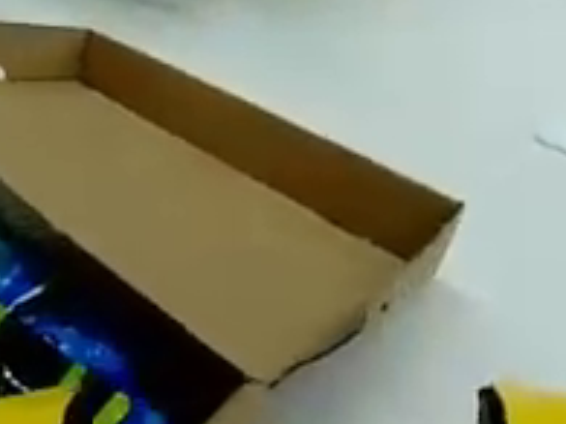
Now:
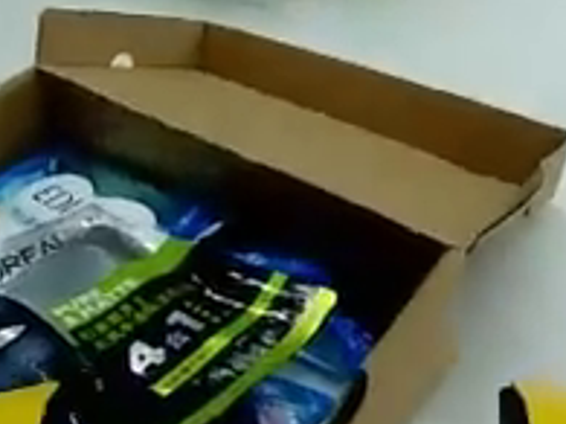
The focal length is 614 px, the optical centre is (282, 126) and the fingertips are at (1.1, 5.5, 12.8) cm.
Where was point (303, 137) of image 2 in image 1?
[173, 184]
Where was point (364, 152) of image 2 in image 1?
[239, 208]
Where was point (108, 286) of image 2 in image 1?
out of view
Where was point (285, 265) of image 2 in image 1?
[89, 355]
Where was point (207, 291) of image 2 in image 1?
[6, 374]
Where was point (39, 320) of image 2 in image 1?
out of view
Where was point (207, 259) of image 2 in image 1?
[13, 335]
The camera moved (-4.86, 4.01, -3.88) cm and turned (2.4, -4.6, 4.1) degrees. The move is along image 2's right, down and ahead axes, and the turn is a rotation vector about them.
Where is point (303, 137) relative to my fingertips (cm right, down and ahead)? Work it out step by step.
Same point in image 1: (173, 184)
Lens distortion: small
Without the rotation = (173, 184) rotated by (-2.4, 4.6, -4.1) degrees = (228, 215)
Shift in y = 215 − 137 = 78 px
Pixels from centre = 215 − 126 = 89 px
Depth = (focal length × move down − pixels from centre × move ahead) ÷ shift = (614 × 4.01 − 89 × (-3.88)) ÷ 78 = (2462.14 − (-345.32)) ÷ 78 = 2807.46 ÷ 78 = 36.0 cm
Right of the camera = (x − centre x) × depth ÷ focal length = (303 − 282) × 36.0 ÷ 614 = 1.2 cm
Down from the camera = (y − centre y) × depth ÷ focal length = (137 − 126) × 36.0 ÷ 614 = 0.6 cm
From the fingertips = (right, down, depth) − fingertips = (1.2, 0.6, 36.0) − (1.1, 5.5, 12.8) = (0.1, -4.9, 23.2) cm
If I closed now, would that point be between the fingertips? no
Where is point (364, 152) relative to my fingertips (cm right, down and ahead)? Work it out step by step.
Same point in image 1: (239, 208)
Lens distortion: small
Without the rotation = (239, 208) rotated by (-2.4, 4.6, -4.1) degrees = (295, 235)
Shift in y = 235 − 152 = 83 px
Pixels from centre = 235 − 126 = 109 px
Depth = (focal length × move down − pixels from centre × move ahead) ÷ shift = (614 × 4.01 − 109 × (-3.88)) ÷ 83 = (2462.14 − (-422.92)) ÷ 83 = 2885.06 ÷ 83 = 34.8 cm
Right of the camera = (x − centre x) × depth ÷ focal length = (364 − 282) × 34.8 ÷ 614 = 4.6 cm
Down from the camera = (y − centre y) × depth ÷ focal length = (152 − 126) × 34.8 ÷ 614 = 1.5 cm
From the fingertips = (right, down, depth) − fingertips = (4.6, 1.5, 34.8) − (1.1, 5.5, 12.8) = (3.5, -4.0, 22.0) cm
If I closed now, would that point be between the fingertips? no
